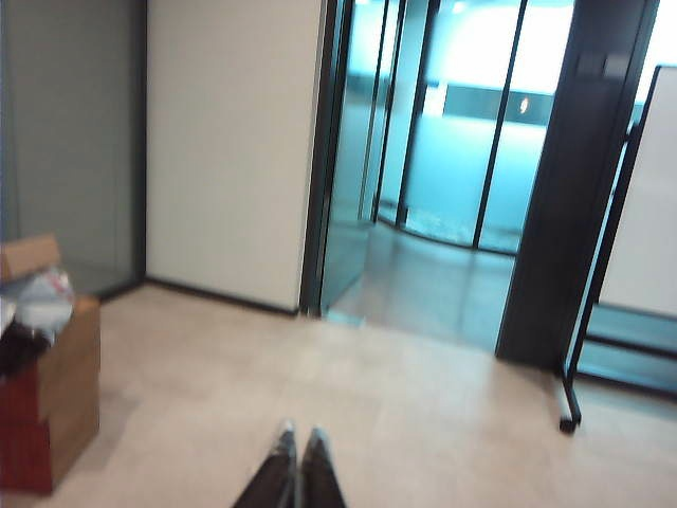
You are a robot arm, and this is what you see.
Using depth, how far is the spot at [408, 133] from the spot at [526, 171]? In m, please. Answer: Straight line: 1.02 m.
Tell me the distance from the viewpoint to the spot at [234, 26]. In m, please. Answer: About 2.34 m.
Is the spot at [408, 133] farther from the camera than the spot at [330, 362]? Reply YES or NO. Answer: YES
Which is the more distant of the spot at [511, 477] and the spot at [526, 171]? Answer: The farther one is the spot at [526, 171].
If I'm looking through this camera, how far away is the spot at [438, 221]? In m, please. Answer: That's 4.13 m.
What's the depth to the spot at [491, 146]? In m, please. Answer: Roughly 3.76 m.
